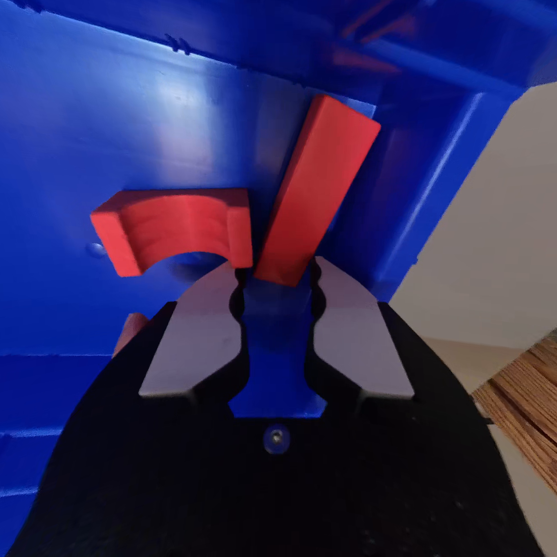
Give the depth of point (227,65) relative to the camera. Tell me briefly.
The range from the camera to point (227,65) is 9.2 centimeters.
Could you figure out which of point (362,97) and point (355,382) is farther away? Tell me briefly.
Looking at point (362,97) and point (355,382), the one further back is point (362,97).
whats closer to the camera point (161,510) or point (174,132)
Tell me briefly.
Comparing how far point (161,510) and point (174,132) are from the camera, the nearer is point (161,510).
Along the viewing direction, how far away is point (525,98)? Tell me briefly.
In this image, the depth of point (525,98) is roughly 11.5 centimeters.
